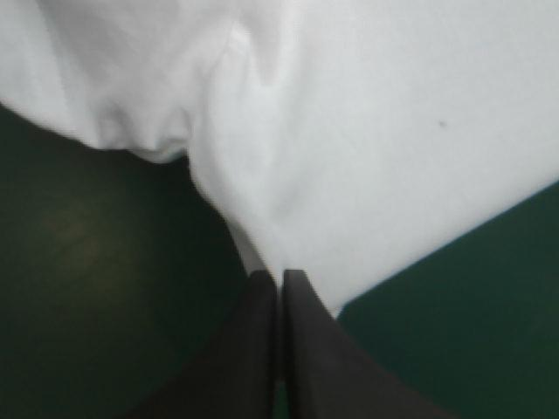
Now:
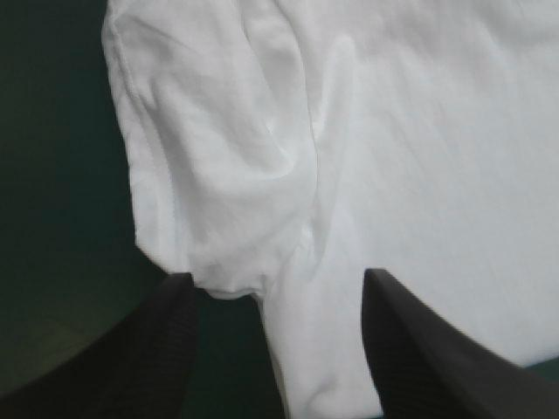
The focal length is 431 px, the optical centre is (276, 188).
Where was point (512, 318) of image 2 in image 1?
[530, 150]
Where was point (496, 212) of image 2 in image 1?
[518, 14]
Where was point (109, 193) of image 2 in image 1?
out of view
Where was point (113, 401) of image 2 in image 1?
on the gripper
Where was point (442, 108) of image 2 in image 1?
out of view
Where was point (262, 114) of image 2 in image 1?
out of view
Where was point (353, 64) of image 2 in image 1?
out of view
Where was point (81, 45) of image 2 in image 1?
out of view
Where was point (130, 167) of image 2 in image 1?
out of view
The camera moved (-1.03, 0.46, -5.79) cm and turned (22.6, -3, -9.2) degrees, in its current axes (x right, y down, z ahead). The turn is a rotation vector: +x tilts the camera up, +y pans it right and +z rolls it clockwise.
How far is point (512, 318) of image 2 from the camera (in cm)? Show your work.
Same point in image 1: (530, 150)
Lens distortion: small
Without the rotation = (530, 150) rotated by (-22.6, 3, 9.2) degrees = (568, 374)
Parallax in x = 568 - 512 = 56 px
Pixels from centre = 568 - 276 = 292 px
Depth = (focal length * move right - pixels from centre * move ahead) / parallax = (431 * (-1.03) - 292 * (-5.79)) / 56 = (-443.93 - (-1690.68)) / 56 = 1246.75 / 56 = 22.3 cm
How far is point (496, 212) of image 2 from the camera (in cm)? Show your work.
Same point in image 1: (518, 14)
Lens distortion: small
Without the rotation = (518, 14) rotated by (-22.6, 3, 9.2) degrees = (544, 230)
Parallax in x = 544 - 496 = 48 px
Pixels from centre = 544 - 276 = 268 px
Depth = (focal length * move right - pixels from centre * move ahead) / parallax = (431 * (-1.03) - 268 * (-5.79)) / 48 = (-443.93 - (-1551.72)) / 48 = 1107.79 / 48 = 23.1 cm
